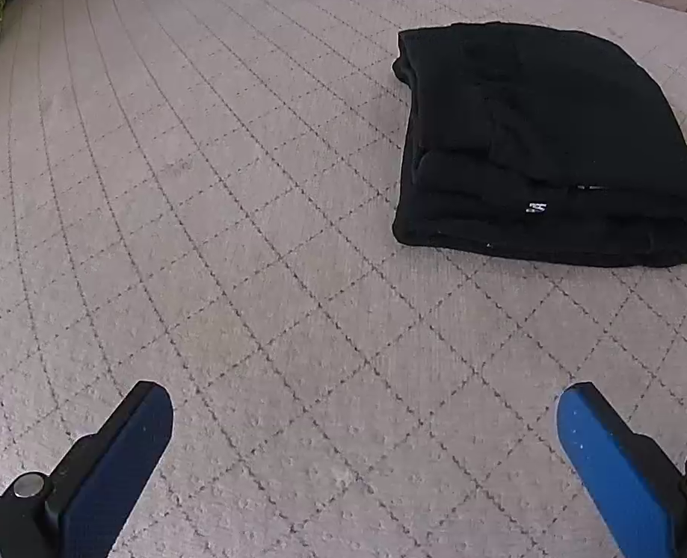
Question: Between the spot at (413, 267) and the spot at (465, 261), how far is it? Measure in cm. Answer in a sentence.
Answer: Measured in 3D, the distance from the spot at (465, 261) to the spot at (413, 267) is 2.7 cm.

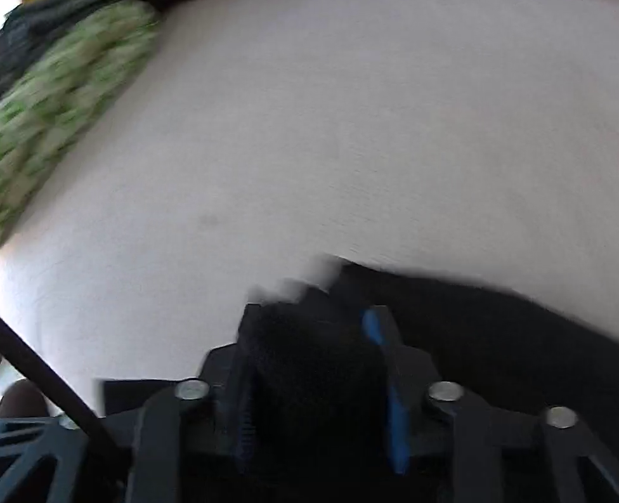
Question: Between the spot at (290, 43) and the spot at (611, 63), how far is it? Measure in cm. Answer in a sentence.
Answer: Measured in 3D, the distance from the spot at (611, 63) to the spot at (290, 43) is 36.8 cm.

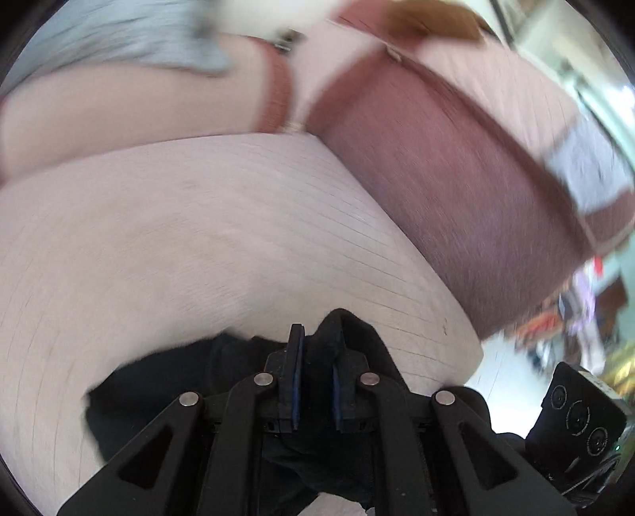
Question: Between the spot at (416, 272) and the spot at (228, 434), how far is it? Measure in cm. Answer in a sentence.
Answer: Measured in 3D, the distance from the spot at (228, 434) to the spot at (416, 272) is 45.3 cm.

